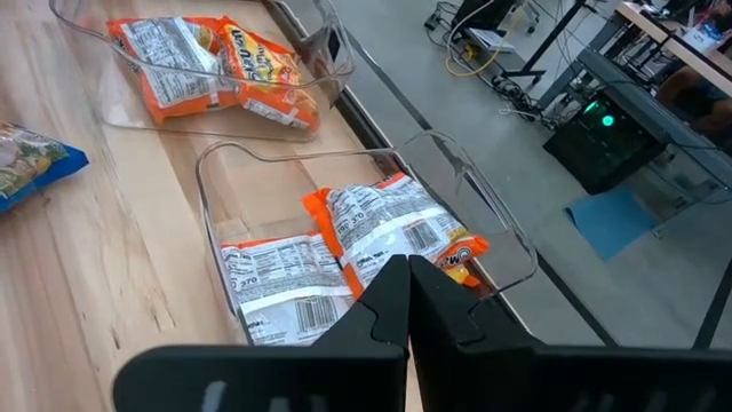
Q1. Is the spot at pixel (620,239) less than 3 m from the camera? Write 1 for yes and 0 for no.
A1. 1

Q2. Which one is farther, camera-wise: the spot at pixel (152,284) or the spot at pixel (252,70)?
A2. the spot at pixel (252,70)

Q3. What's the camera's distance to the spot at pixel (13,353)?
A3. 0.241 m

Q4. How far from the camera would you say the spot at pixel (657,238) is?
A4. 2.426 m

